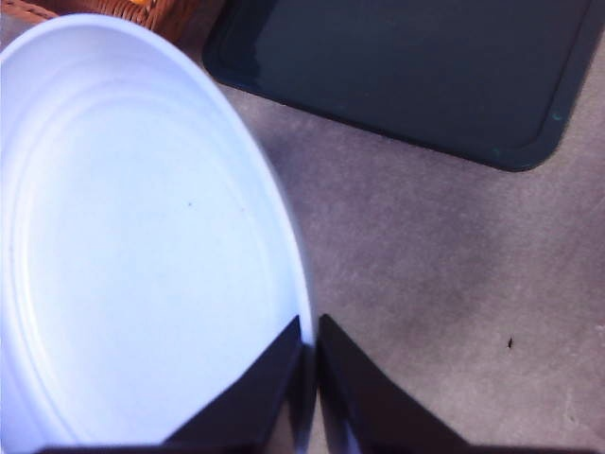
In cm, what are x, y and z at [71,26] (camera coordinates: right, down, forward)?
(-7.8, -6.5, 13.9)

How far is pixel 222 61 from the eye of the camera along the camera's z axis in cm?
33.9

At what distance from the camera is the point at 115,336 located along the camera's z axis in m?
0.17

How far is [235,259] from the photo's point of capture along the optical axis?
0.14 meters

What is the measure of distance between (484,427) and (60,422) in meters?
0.22

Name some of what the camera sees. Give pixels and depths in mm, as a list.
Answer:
- plate [133,246]: 166 mm

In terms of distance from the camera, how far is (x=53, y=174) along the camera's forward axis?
0.18m

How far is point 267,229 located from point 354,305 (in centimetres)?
15.7

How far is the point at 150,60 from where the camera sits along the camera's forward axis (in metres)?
0.14

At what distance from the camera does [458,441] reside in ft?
0.22

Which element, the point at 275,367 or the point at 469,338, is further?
the point at 469,338

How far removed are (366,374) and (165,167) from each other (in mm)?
104

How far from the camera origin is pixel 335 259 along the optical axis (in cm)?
28.6

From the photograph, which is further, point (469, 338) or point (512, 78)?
point (512, 78)

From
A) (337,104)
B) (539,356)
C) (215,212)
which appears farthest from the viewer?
(337,104)

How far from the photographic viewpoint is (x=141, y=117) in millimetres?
153

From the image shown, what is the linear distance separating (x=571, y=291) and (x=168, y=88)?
238mm

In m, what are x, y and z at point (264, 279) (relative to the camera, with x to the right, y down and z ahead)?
(-0.015, 0.017, 0.136)
